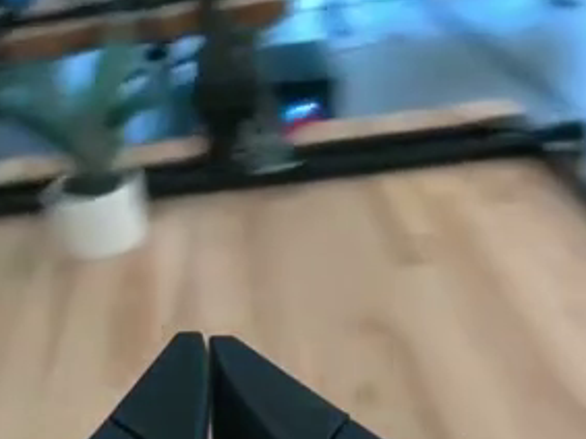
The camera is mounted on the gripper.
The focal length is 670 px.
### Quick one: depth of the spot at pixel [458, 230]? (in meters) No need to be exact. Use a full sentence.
In this image, the depth of the spot at pixel [458, 230] is roughly 0.74 meters.

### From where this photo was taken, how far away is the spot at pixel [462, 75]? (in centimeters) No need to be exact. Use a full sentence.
Relative to the camera, the spot at pixel [462, 75] sits at a depth of 339 centimeters.

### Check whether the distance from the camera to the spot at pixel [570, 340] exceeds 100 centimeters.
No.

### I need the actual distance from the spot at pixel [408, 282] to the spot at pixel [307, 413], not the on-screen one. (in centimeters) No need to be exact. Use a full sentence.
The estimated distance from the spot at pixel [307, 413] to the spot at pixel [408, 282] is 60 centimeters.

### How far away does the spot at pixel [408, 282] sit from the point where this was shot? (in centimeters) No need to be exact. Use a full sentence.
The spot at pixel [408, 282] lies at roughly 66 centimeters from the camera.

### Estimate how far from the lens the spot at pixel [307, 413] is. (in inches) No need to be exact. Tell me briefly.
The depth of the spot at pixel [307, 413] is 3 inches.

